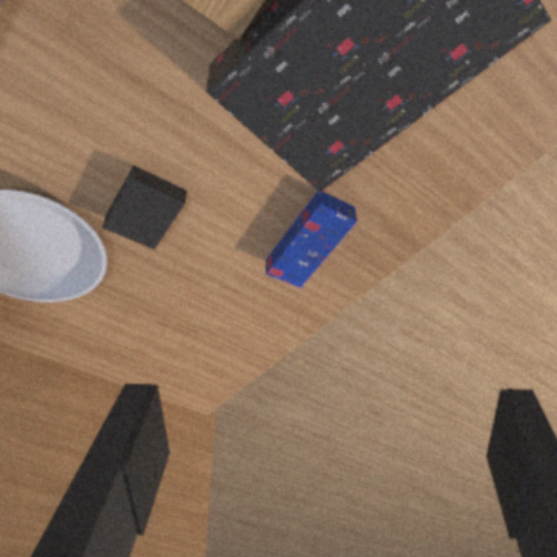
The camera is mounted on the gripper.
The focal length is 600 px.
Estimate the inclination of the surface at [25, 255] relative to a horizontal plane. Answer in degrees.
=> 0
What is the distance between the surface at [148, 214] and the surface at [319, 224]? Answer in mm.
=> 151
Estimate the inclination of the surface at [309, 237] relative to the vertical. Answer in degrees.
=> 89
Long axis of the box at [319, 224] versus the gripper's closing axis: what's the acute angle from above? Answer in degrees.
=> 58
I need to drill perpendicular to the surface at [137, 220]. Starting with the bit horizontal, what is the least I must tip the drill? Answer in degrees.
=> 90
